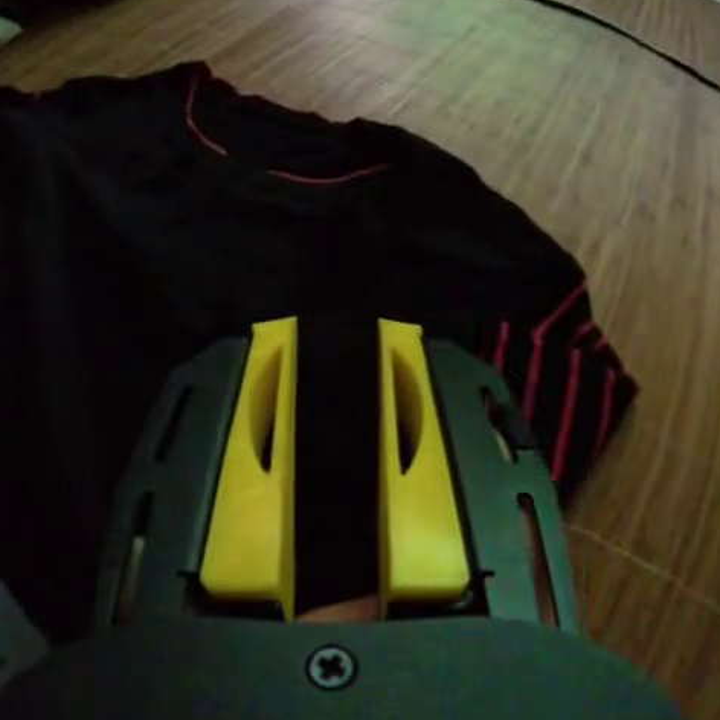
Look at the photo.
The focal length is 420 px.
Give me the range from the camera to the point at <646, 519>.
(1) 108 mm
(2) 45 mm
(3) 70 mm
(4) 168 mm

(4)

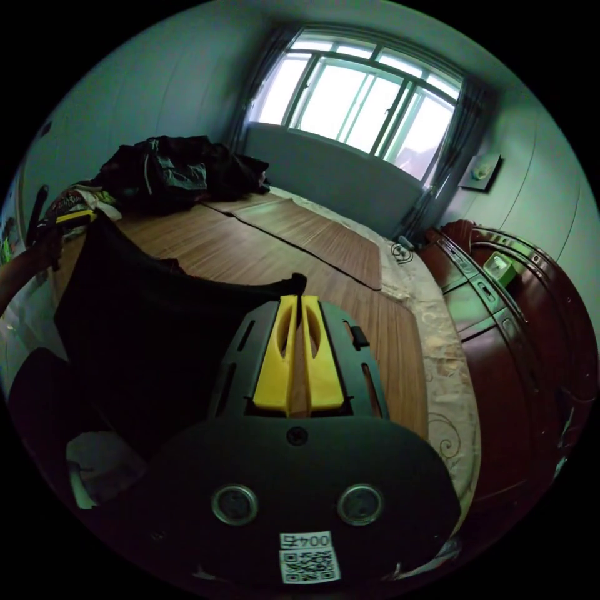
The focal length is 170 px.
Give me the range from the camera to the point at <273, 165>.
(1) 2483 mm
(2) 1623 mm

(2)

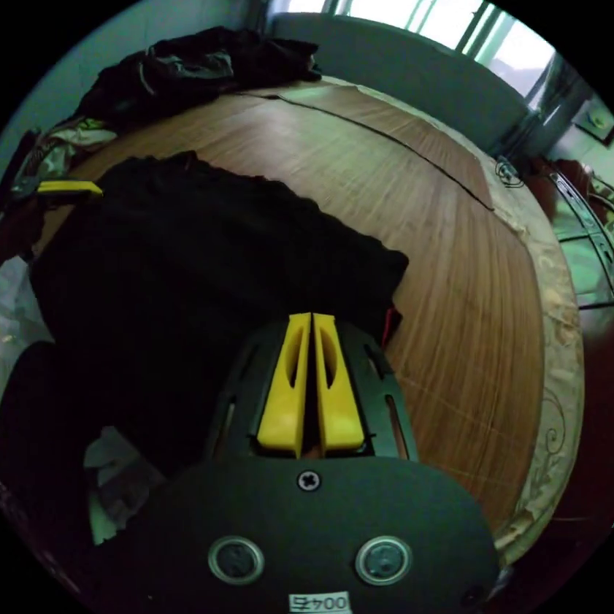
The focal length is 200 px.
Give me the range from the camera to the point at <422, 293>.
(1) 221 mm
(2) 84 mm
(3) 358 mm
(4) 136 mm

(1)

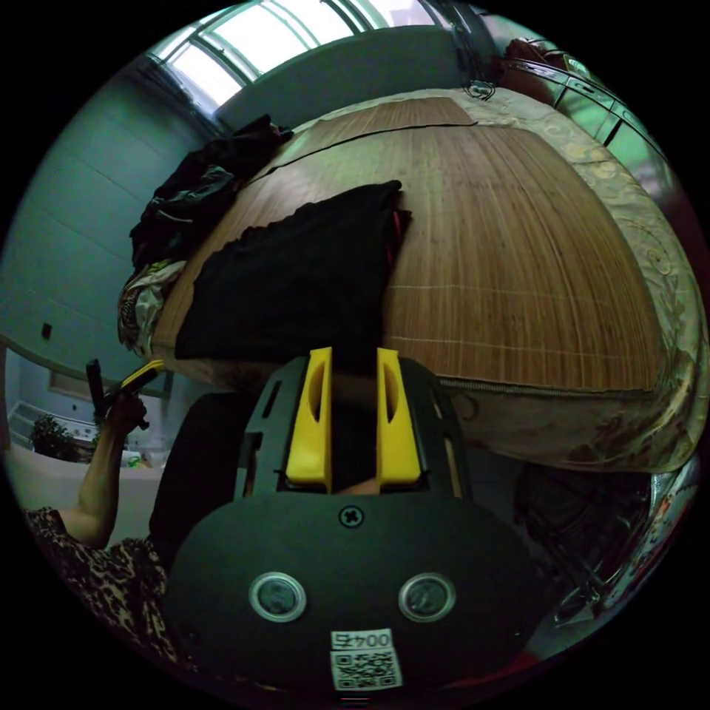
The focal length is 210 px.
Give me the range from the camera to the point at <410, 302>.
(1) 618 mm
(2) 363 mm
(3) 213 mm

(3)

